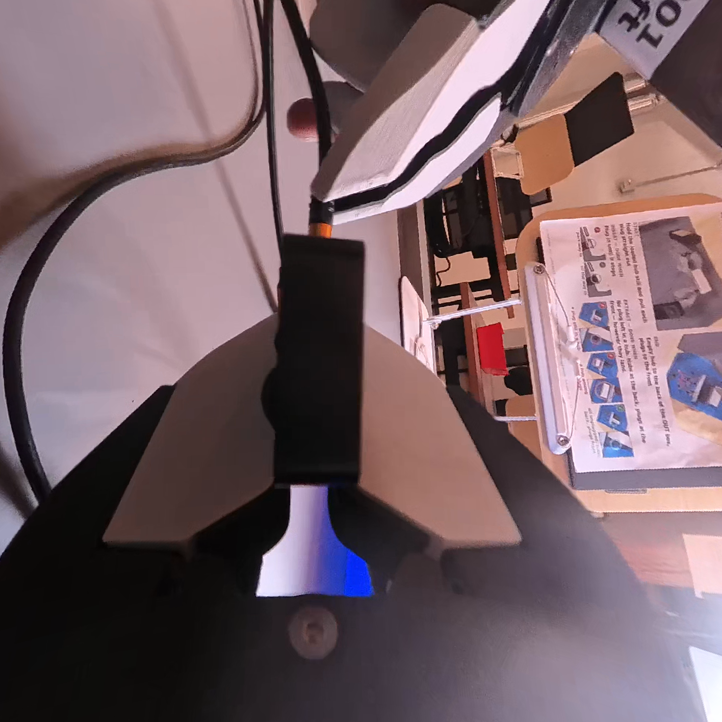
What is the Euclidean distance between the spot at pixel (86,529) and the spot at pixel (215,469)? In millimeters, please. roughly 21 millimeters
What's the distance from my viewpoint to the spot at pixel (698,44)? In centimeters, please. About 15.4 centimeters from the camera.
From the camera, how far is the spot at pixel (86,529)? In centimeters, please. Approximately 6.1 centimeters.
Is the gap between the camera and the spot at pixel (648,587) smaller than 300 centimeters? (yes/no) Yes
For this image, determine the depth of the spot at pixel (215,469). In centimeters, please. The camera is 7.3 centimeters from the spot at pixel (215,469).
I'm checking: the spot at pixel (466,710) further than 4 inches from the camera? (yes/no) No
